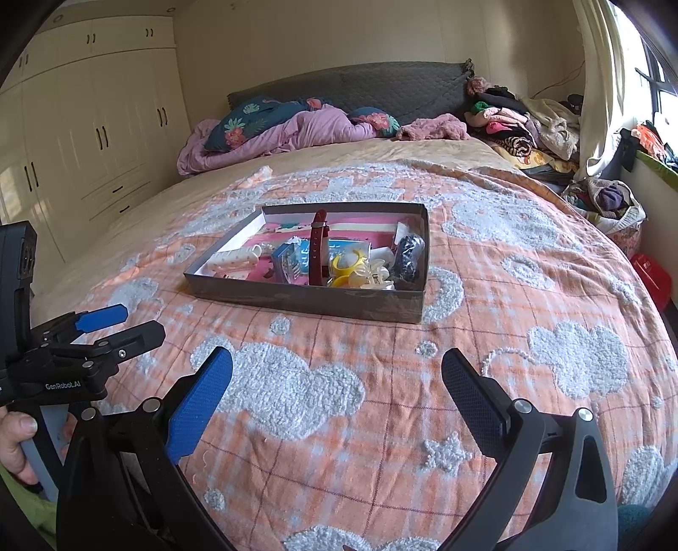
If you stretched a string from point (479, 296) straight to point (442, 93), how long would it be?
approx. 199.3 centimetres
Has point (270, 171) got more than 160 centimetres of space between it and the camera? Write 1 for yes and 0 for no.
0
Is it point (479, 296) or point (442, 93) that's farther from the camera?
point (442, 93)
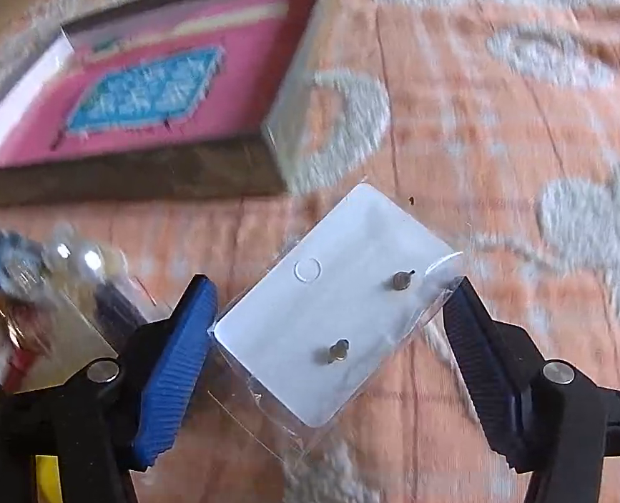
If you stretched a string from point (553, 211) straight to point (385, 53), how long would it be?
approx. 14.7 centimetres
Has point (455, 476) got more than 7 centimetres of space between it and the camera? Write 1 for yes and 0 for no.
1
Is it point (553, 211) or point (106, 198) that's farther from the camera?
point (106, 198)
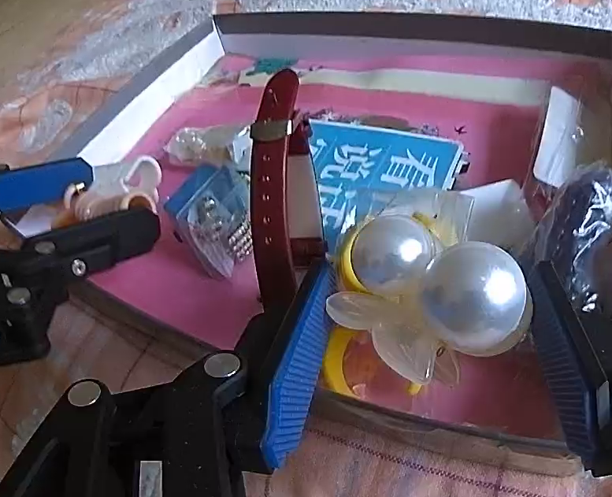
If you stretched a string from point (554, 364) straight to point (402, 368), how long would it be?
approx. 4.7 centimetres
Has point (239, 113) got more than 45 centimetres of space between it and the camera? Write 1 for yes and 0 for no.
0
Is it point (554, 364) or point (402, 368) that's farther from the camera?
point (402, 368)
